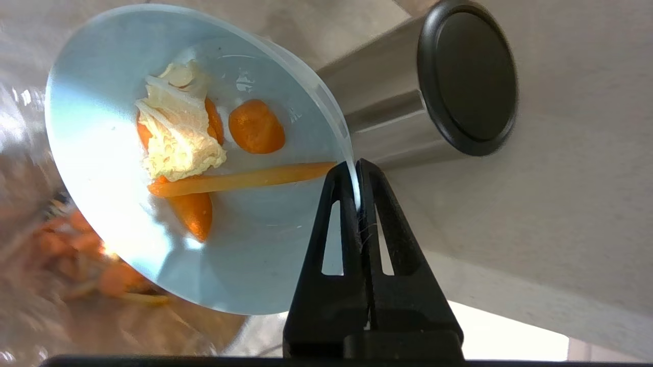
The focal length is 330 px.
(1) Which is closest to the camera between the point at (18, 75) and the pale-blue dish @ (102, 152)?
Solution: the pale-blue dish @ (102, 152)
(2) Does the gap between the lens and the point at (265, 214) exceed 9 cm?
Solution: yes
